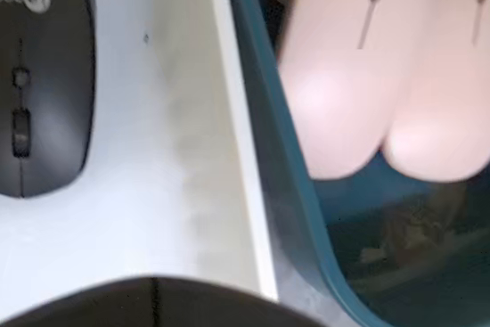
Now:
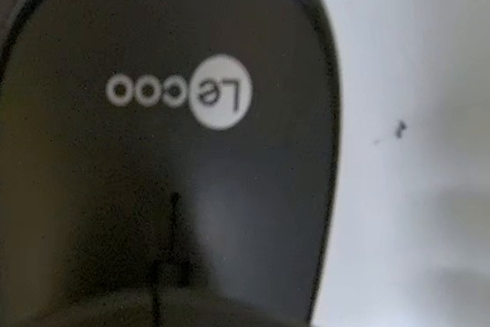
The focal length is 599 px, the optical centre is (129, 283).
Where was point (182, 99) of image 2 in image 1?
[21, 0]
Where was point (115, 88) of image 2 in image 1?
out of view
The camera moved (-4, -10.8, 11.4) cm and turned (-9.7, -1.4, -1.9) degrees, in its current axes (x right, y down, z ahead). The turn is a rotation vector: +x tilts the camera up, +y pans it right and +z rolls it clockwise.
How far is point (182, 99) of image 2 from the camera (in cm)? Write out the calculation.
Same point in image 1: (21, 0)
Lens distortion: small, but non-square pixels can throw off triangulation
Depth ≈ 8.6 cm
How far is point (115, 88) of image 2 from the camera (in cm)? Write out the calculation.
Same point in image 1: out of view, so can't triangulate
Depth ≈ 8.5 cm
